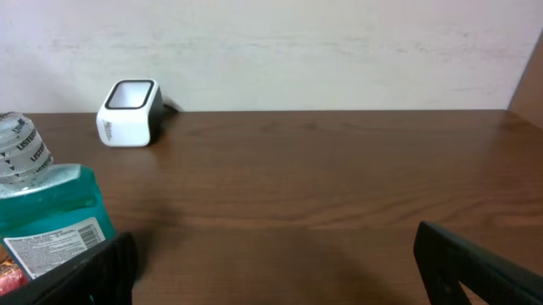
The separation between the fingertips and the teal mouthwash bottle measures 17.4 centimeters.
